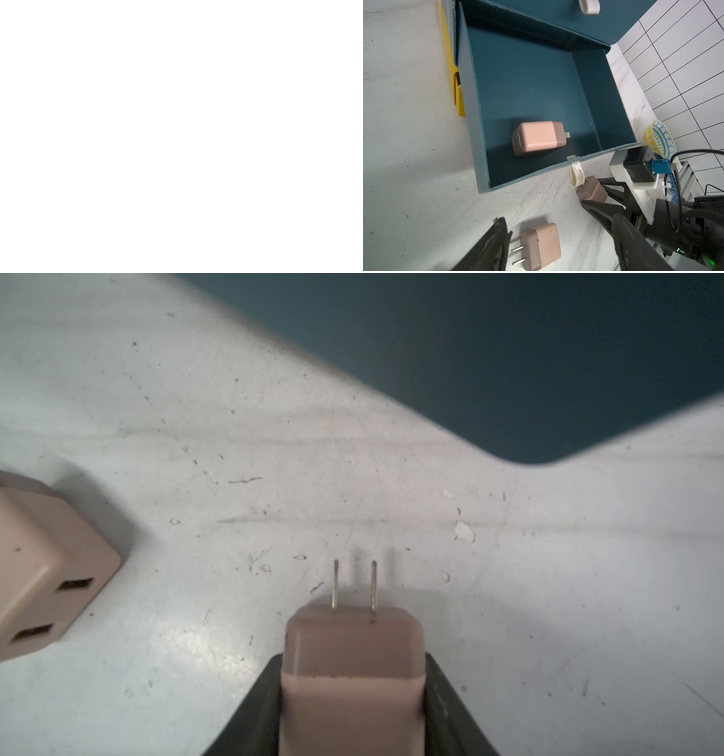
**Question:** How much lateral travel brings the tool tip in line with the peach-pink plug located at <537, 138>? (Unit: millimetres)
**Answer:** I'd say 16 millimeters to the left.

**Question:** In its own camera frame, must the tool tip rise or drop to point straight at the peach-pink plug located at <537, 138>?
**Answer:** Camera frame says up.

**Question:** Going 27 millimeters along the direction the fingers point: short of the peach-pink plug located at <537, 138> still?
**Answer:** Yes.

